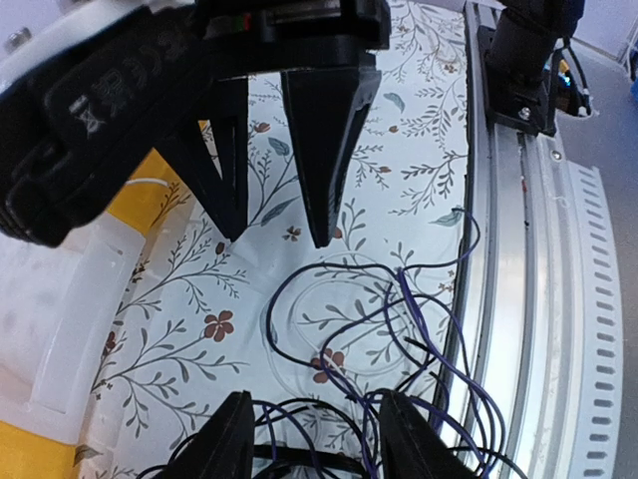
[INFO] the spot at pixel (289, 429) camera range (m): 0.149
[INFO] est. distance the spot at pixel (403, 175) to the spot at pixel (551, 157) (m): 0.141
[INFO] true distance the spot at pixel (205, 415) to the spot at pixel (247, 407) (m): 0.086
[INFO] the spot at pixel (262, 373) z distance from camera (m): 0.163
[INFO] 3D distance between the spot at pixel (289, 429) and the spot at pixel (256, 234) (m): 0.114
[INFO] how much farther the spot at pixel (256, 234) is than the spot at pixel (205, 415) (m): 0.053
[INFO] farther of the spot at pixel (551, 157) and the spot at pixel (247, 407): spot at pixel (551, 157)
